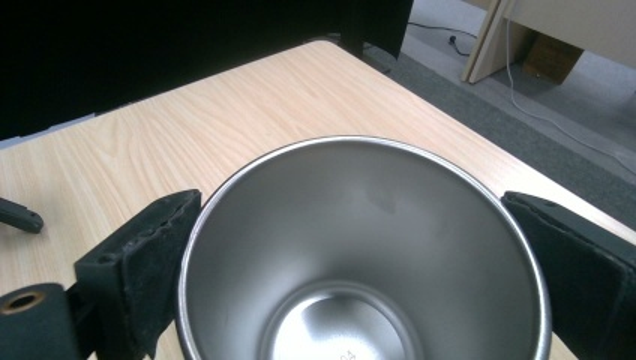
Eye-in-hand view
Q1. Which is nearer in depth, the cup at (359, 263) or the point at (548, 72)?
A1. the cup at (359, 263)

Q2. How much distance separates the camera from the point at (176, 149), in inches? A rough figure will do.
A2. 14 inches

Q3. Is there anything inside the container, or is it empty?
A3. It is empty.

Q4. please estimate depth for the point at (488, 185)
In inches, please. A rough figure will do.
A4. 13 inches

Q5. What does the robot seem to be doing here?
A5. It seems to be gripping a metal cup over a wooden table.

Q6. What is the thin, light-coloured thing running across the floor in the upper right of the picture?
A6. It looks like a cable lying on the floor.

